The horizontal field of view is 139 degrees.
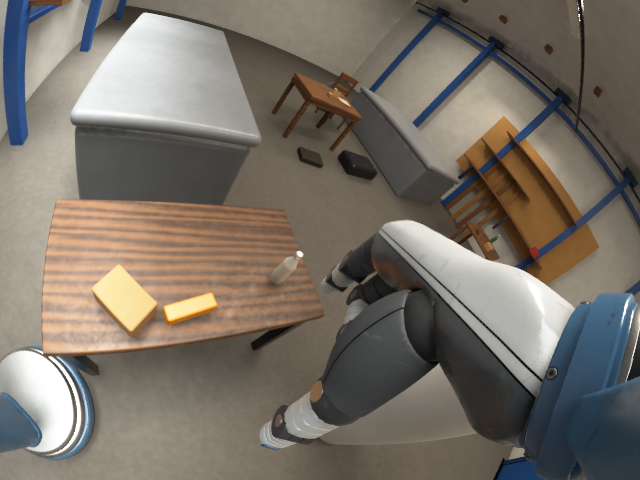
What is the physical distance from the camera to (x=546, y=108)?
3929mm

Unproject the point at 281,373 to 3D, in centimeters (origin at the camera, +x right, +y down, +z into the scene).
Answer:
(-27.1, 94.0, 168.4)

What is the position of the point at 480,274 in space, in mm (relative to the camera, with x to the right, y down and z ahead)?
(57, 12, 81)

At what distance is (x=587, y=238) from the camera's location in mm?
3529

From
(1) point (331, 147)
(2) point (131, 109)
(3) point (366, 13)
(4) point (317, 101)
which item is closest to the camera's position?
(2) point (131, 109)

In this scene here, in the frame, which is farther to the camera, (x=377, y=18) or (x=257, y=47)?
(x=377, y=18)

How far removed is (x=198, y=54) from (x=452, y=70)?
23.547ft

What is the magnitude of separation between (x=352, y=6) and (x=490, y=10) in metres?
4.698

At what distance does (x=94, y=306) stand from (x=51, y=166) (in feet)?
5.957

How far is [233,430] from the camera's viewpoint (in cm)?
126.2

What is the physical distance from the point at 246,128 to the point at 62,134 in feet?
6.368

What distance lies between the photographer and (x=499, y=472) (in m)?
2.064

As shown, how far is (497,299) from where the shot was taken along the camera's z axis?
0.230ft

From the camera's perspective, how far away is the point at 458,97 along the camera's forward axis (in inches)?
233.80

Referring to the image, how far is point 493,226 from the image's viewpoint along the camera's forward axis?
512.2 cm

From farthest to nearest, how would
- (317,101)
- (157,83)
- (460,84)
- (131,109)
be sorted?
(460,84) > (317,101) > (157,83) > (131,109)

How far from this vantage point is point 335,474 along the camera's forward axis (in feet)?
4.492

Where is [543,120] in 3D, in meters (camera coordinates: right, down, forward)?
(5.164, -2.761, 4.102)

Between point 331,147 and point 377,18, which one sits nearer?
point 331,147

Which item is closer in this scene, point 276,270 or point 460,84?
point 276,270

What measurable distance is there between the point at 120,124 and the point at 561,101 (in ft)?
24.627

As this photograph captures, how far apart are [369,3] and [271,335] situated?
33.012 ft

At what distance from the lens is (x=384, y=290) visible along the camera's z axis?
19.9 centimetres
